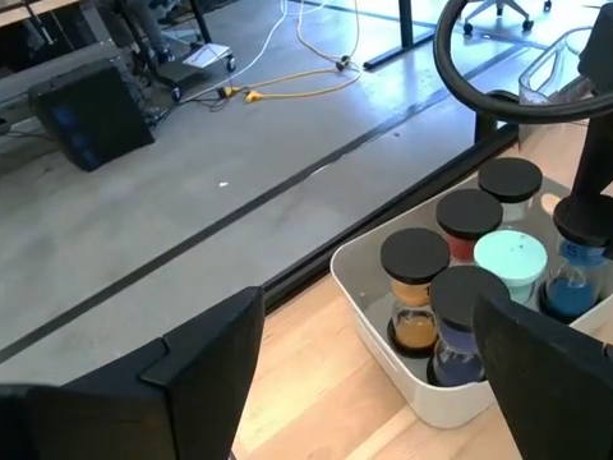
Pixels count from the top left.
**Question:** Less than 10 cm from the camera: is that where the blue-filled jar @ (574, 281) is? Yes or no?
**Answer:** No.

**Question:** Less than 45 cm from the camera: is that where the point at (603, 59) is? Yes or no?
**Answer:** Yes.

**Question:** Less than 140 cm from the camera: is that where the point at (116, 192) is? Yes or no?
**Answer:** No.

